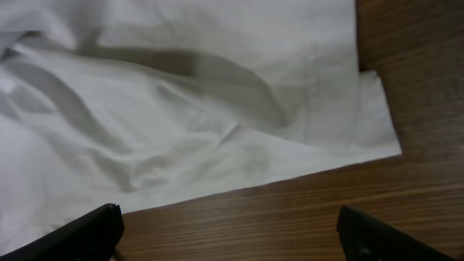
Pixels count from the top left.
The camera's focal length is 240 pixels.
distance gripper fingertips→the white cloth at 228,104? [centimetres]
8.4 centimetres
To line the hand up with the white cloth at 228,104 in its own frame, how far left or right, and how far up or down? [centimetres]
0.2 centimetres left / 2.0 centimetres up
